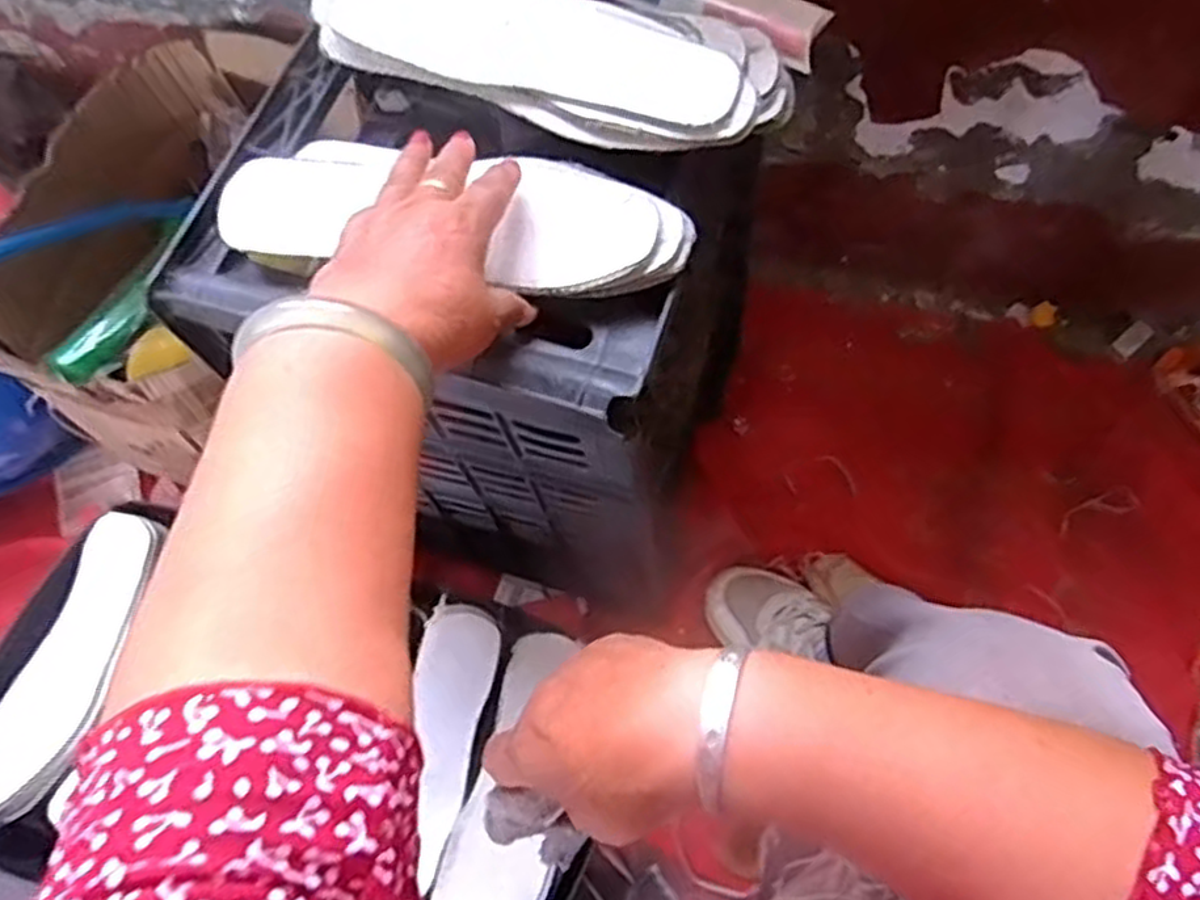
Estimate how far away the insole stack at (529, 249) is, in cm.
46.2
